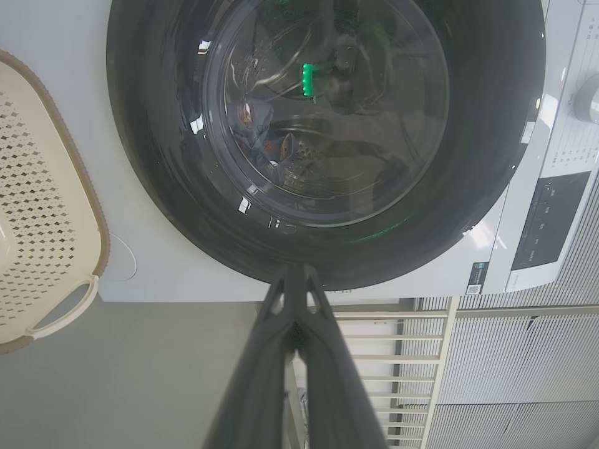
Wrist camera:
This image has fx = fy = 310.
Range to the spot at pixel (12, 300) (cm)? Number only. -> 37.9
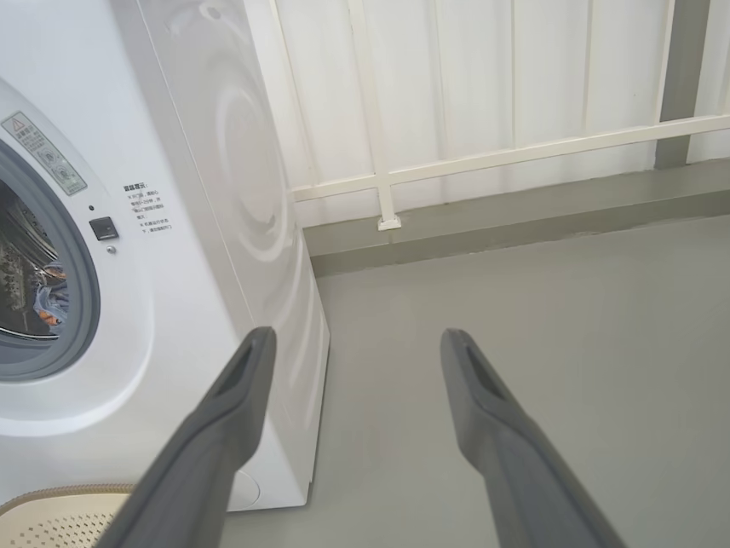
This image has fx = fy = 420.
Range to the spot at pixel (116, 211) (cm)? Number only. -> 40.5
